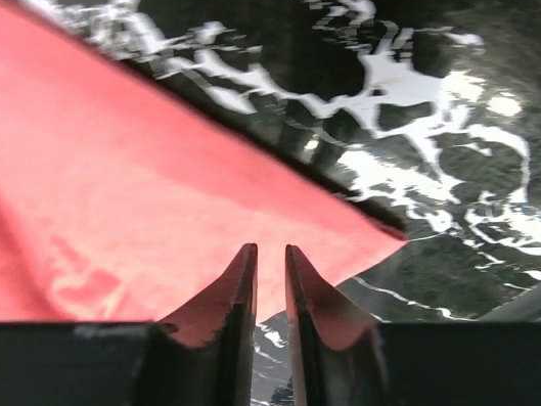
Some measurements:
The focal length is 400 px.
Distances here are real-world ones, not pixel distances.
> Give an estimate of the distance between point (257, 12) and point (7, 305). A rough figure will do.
~0.23 metres
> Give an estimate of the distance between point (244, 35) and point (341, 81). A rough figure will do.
~0.03 metres
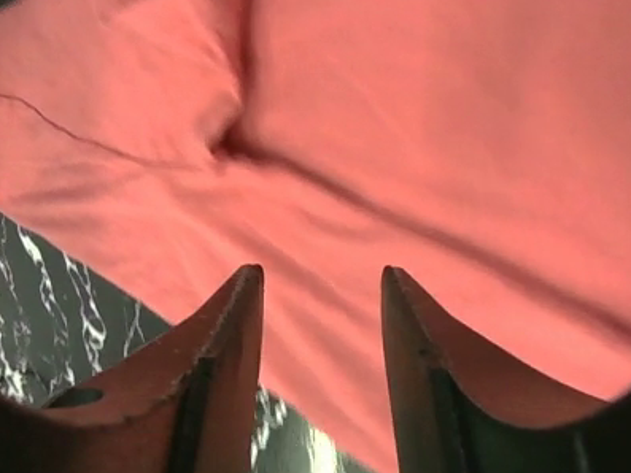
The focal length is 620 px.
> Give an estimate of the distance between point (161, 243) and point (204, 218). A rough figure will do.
~0.04 metres
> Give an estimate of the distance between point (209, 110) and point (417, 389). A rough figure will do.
~0.21 metres
